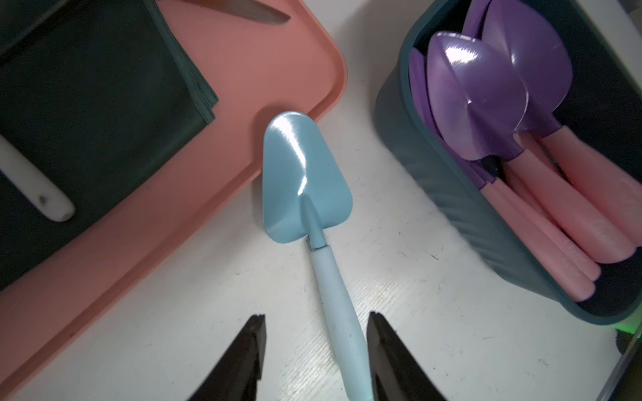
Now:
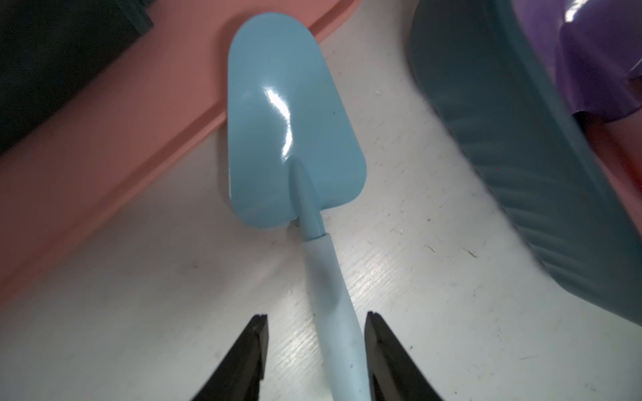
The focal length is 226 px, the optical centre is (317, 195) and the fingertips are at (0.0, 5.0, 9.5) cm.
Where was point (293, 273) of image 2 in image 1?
[305, 276]
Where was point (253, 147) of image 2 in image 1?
[278, 189]
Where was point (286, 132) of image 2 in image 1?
[299, 179]
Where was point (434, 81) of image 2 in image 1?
[392, 141]
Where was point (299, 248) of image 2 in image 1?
[309, 257]
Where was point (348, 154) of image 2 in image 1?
[340, 190]
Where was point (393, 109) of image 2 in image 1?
[368, 158]
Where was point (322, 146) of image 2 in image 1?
[322, 186]
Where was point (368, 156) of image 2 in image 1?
[353, 190]
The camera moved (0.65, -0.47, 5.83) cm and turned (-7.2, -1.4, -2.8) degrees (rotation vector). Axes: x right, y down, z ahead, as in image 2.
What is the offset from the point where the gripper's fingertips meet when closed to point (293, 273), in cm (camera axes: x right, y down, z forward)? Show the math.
Match in image 1: (305, 276)
Lens distortion: small, but non-square pixels can throw off triangulation
Estimated depth ≈ 13.0 cm
Right of the camera ≈ -1.4 cm
Down from the camera ≈ 4.2 cm
From the fingertips = (right, down, depth) - fingertips = (-1.4, 4.2, 13.0) - (0.0, 5.0, 9.5) = (-1.4, -0.8, 3.5) cm
Between the fingers? no
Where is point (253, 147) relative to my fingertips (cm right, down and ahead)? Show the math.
Match in image 1: (278, 189)
Lens distortion: small
With the camera's turn undone = (278, 189) rotated by (7.2, 1.4, 2.8) degrees = (284, 159)
Parallax in x = 284 - 253 = 31 px
Pixels from centre = 284 - 317 = -33 px
Depth = (focal length * move right - pixels from centre * move ahead) / parallax = (226 * 0.65 - (-33) * 5.83) / 31 = (146.9 - (-192.39)) / 31 = 339.29 / 31 = 10.9 cm
Right of the camera = (x - centre x) * depth / focal length = (253 - 317) * 10.9 / 226 = -3.1 cm
Down from the camera = (y - centre y) * depth / focal length = (147 - 195) * 10.9 / 226 = -2.3 cm
From the fingertips = (right, down, depth) - fingertips = (-3.1, -2.3, 10.9) - (0.0, 5.0, 9.5) = (-3.1, -7.3, 1.4) cm
Between the fingers? no
